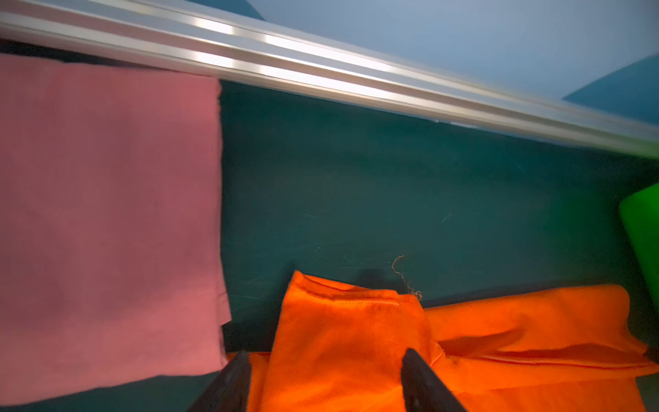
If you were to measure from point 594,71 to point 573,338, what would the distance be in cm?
32.6

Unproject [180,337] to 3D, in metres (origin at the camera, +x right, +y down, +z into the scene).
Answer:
(-0.096, 0.076, 0.150)

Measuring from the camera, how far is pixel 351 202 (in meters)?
0.265

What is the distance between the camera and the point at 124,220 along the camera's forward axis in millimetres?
150

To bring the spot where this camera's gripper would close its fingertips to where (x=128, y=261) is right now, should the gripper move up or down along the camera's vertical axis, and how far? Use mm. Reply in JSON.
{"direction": "up", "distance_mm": 22}

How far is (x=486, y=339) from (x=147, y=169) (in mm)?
368

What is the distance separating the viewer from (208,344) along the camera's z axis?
15.6 cm

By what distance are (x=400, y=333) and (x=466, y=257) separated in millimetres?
146

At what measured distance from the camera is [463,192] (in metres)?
0.320

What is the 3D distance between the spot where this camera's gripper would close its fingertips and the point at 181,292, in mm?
115

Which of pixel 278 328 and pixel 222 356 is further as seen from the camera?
pixel 278 328

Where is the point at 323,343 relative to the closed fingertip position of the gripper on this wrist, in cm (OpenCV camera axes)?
(-0.3, 5.3, 10.2)

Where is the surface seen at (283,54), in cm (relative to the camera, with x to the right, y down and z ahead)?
(-4.0, -13.5, 21.0)

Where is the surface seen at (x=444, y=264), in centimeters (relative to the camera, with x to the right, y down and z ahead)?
(14.4, 6.0, 28.2)

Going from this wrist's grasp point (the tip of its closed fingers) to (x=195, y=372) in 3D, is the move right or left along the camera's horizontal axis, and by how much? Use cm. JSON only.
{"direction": "left", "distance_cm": 8.7}

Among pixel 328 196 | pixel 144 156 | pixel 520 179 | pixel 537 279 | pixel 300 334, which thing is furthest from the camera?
pixel 520 179

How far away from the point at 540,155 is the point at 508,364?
0.325 metres

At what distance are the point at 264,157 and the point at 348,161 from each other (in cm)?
9.8

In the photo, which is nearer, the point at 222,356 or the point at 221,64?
the point at 222,356

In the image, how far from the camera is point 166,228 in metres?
0.159

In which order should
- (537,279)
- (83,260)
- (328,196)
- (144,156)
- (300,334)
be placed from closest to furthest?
(83,260) → (144,156) → (300,334) → (328,196) → (537,279)

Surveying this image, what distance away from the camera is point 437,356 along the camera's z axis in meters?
0.226

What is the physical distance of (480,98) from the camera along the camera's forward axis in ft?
0.896

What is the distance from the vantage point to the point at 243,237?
22.2cm

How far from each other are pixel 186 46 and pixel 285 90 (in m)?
0.085

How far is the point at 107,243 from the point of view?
0.145 m

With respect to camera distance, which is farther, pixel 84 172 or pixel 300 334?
pixel 300 334
